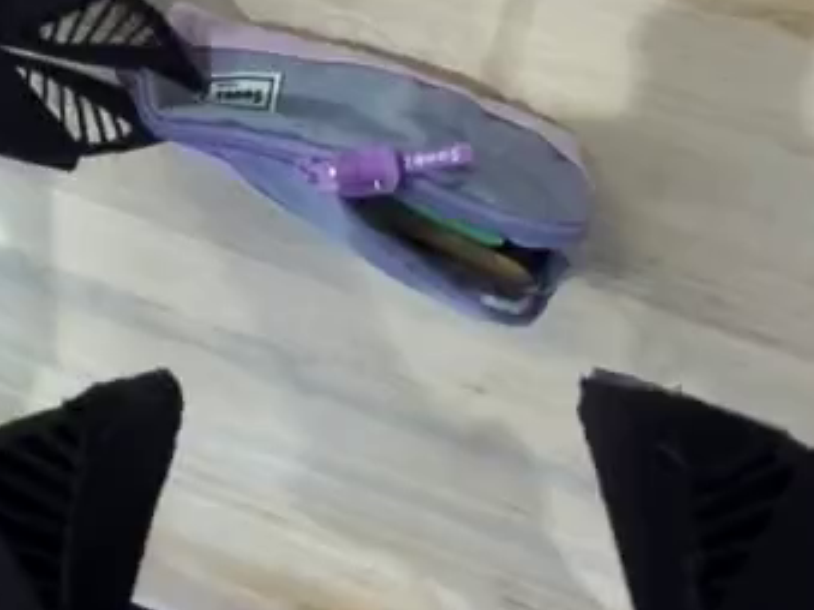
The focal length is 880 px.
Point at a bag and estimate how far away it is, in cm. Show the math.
Pixel: (421, 171)
Opposite edges: (210, 78), (573, 248)
Size in the image = √((573 - 210)² + (248 - 78)²) = 401 px
Real size ≈ 17.2 cm
Depth = focal length · real size / size in the image = 880 · 17.2 / 401 = 37.7 cm
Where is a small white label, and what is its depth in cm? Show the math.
Pixel: (238, 90)
Opposite edges: (207, 91), (279, 91)
Size in the image = 279 - 207 = 72 px
Real size ≈ 3.2 cm
Depth = focal length · real size / size in the image = 880 · 3.2 / 72 = 39.1 cm
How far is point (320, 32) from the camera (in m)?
0.421
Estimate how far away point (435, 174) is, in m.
0.352
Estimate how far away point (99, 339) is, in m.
0.521
